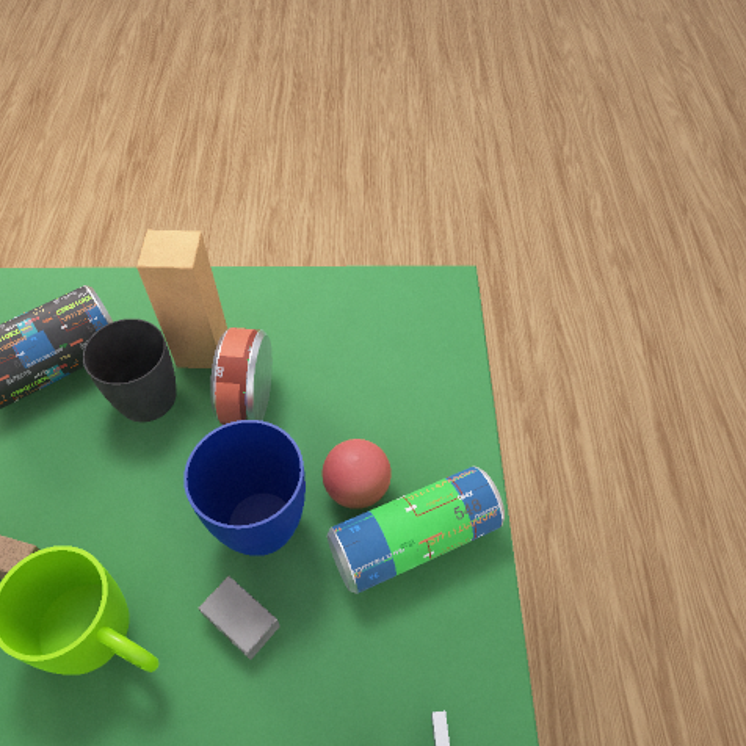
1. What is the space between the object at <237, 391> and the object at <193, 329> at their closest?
around 0.014 m
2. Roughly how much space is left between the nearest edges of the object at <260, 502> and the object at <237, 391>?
around 0.035 m
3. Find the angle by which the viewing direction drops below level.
around 57°
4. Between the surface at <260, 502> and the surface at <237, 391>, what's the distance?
around 0.098 m
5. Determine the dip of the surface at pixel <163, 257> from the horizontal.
around 0°
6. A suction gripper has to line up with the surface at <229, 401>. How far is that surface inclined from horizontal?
around 62°
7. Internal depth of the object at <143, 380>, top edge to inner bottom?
around 0.073 m
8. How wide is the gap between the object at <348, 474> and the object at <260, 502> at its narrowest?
around 0.020 m
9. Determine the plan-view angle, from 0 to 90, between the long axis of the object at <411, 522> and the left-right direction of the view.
around 24°
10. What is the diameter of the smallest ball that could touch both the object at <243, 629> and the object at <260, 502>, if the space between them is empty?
around 0.018 m
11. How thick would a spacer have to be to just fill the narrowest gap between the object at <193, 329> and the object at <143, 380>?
around 0.006 m
